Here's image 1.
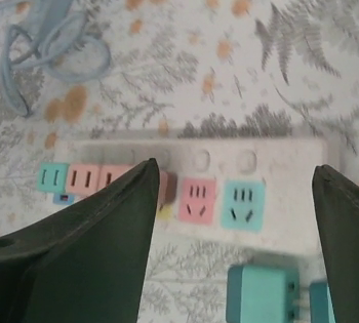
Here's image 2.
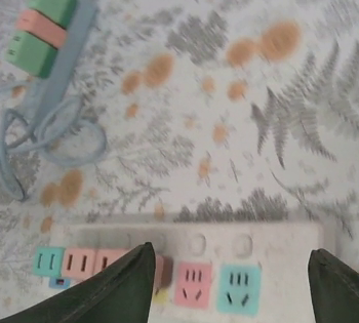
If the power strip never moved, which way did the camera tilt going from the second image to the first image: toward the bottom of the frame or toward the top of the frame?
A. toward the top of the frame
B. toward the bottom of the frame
B

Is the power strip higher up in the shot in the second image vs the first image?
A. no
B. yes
A

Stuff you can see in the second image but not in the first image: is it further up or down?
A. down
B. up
B

